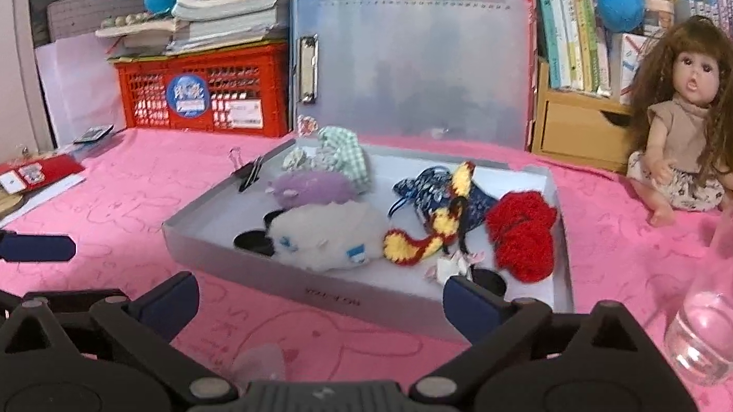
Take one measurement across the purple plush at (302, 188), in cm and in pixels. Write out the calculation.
Actual span ~ 6.9 cm
Edge pixels: (272, 192), (352, 183)
Apparent span = sqrt((352 - 272)**2 + (192 - 183)**2) = 81 px
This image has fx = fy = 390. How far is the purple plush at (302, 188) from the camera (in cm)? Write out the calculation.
Distance from the camera = focal length * actual span / apparent span = 390 * 6.9 / 81 = 33.2 cm
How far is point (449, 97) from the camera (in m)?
0.485
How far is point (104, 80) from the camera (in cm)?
66.1
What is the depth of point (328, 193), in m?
0.316
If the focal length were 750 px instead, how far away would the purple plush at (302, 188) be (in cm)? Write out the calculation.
Distance from the camera = focal length * actual span / apparent span = 750 * 6.9 / 81 = 63.9 cm
